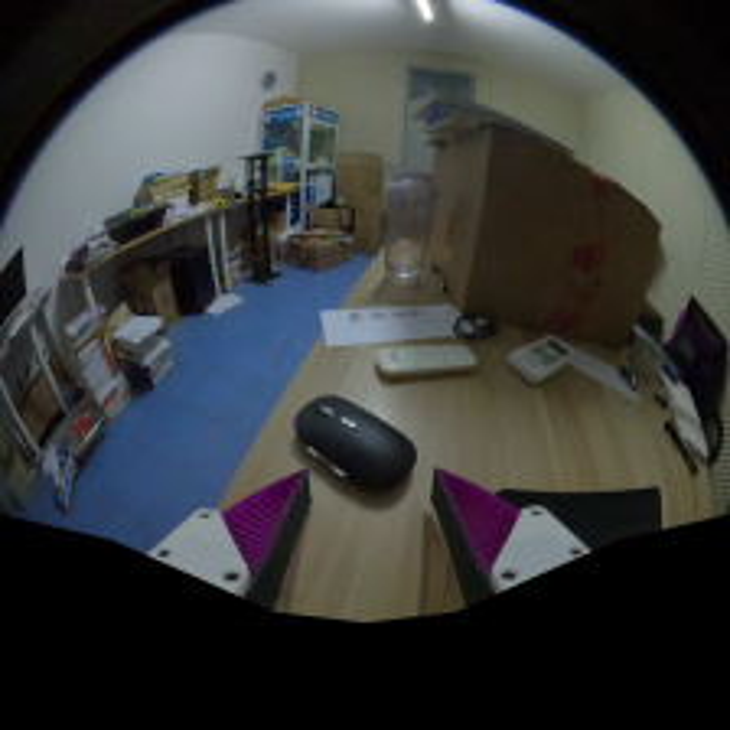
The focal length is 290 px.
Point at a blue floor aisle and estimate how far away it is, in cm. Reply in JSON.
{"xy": [177, 451], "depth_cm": 95.9}
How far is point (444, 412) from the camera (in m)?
0.273
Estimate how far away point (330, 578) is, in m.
0.146
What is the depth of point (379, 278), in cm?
53.6
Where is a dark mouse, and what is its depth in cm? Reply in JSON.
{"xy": [353, 441], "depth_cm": 20.6}
